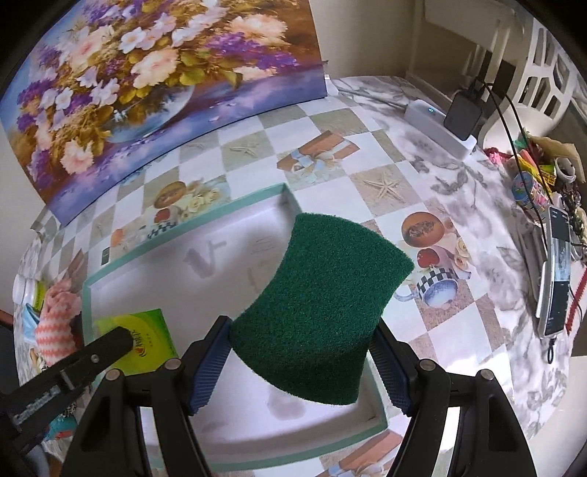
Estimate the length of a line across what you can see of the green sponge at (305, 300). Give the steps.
Physical size ≈ 5.8 cm
Edges: (268, 284), (374, 330)
Size in pixels = sqrt((374 - 268)^2 + (330 - 284)^2) = 116 px
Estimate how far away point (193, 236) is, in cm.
21.9
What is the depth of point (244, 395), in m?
0.167
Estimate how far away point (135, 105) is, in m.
0.211
